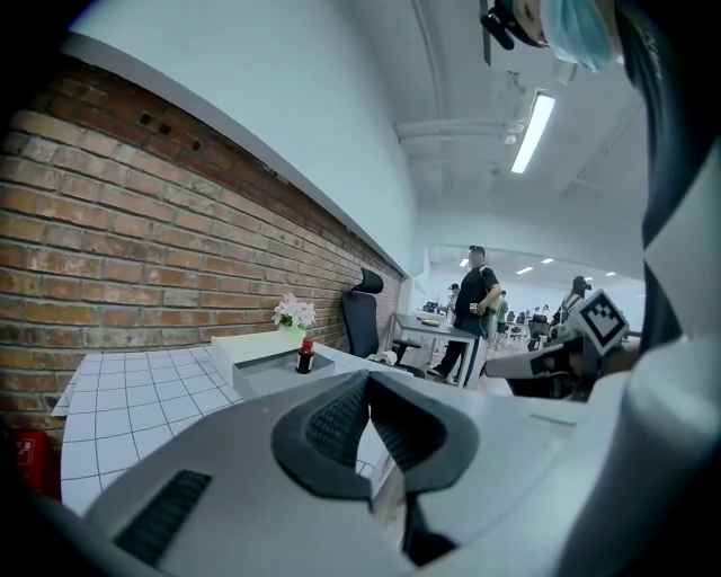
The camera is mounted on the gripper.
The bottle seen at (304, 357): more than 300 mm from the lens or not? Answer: Yes
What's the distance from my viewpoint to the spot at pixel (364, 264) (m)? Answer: Around 1.511 m
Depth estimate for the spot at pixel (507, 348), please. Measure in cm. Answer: Around 357.4 cm
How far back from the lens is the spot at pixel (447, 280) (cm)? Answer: Around 450.5 cm
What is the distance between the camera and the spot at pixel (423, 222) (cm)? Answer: Around 292.0 cm
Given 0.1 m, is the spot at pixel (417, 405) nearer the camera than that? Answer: Yes
